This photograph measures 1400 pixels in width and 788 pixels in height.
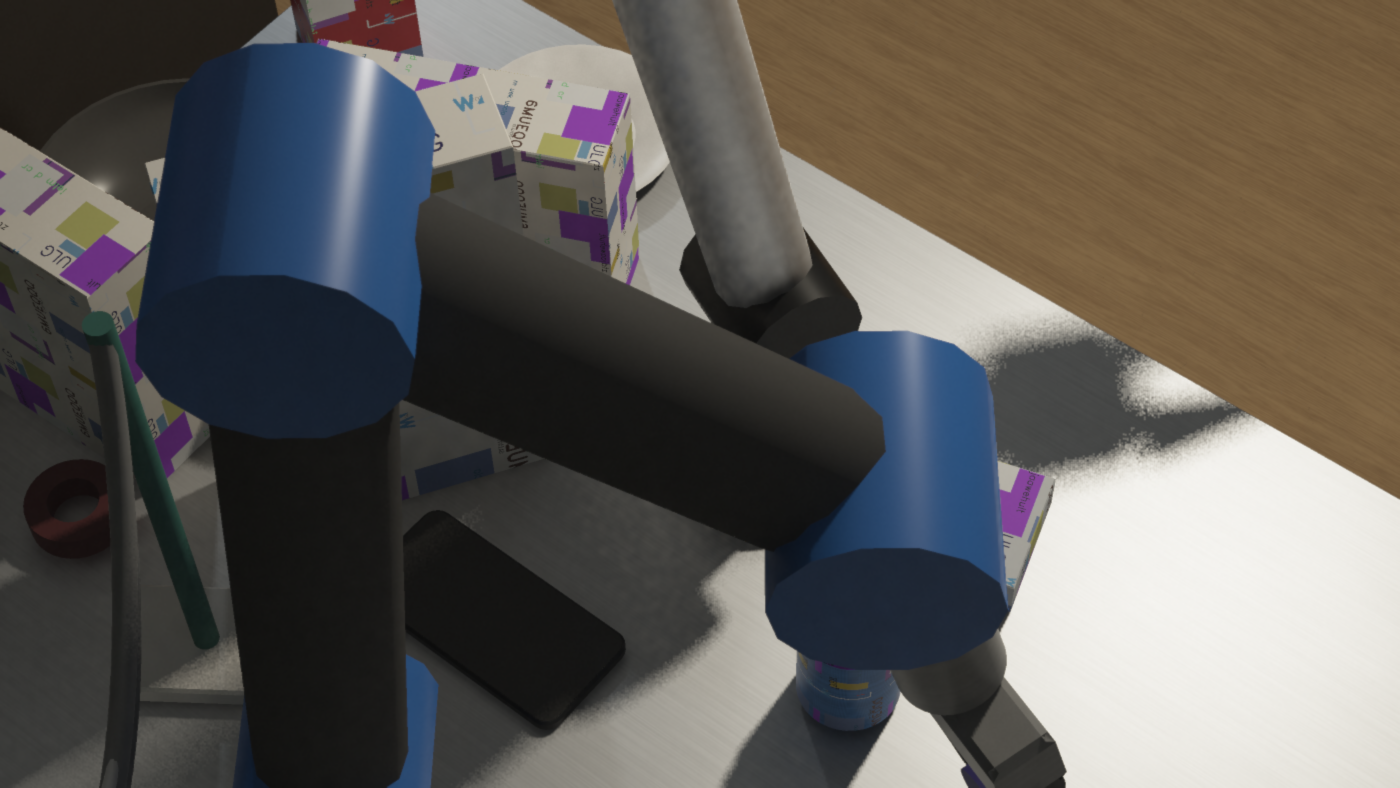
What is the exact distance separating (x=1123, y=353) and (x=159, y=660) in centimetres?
62.5

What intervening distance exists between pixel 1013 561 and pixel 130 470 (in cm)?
52.0

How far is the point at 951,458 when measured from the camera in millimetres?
1048

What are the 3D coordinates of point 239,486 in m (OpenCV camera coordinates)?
(-0.183, 0.037, 1.019)

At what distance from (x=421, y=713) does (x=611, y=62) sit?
616mm

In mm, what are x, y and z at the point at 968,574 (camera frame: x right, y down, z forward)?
(108, 73, 1030)

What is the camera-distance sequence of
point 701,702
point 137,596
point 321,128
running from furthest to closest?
point 701,702 → point 137,596 → point 321,128

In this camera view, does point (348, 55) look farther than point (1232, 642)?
No

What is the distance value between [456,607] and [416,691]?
0.224 meters

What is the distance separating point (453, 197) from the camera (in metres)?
1.366

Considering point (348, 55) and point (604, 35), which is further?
point (604, 35)

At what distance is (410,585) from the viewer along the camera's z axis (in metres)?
1.525

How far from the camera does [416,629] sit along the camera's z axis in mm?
1508

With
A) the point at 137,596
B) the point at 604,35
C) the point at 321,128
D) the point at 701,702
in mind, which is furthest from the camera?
the point at 604,35

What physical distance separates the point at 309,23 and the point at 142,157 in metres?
0.143

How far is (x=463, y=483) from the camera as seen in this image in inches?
62.09

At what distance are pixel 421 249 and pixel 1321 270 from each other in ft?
5.458

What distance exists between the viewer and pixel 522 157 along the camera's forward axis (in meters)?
1.527

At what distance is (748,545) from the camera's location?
154.7cm

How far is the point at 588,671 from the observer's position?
1489 mm

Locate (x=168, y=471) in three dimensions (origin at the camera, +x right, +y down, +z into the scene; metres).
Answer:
(-0.328, 0.048, 1.580)

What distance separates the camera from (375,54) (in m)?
1.571
